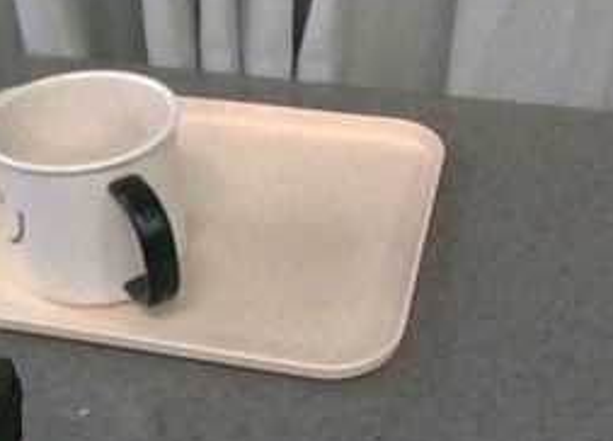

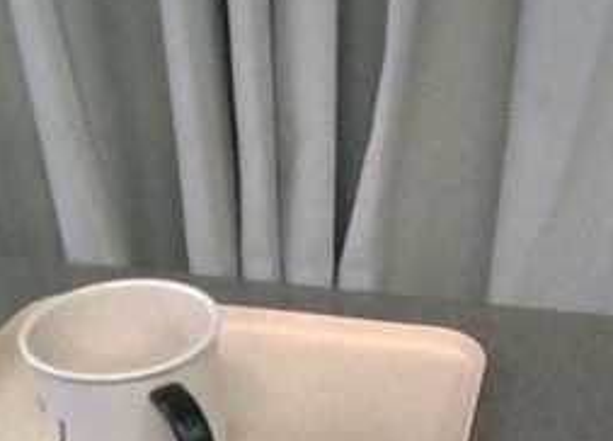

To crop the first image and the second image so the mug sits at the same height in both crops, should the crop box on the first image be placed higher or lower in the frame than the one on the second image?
higher
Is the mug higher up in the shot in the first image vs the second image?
yes
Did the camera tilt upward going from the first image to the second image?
yes
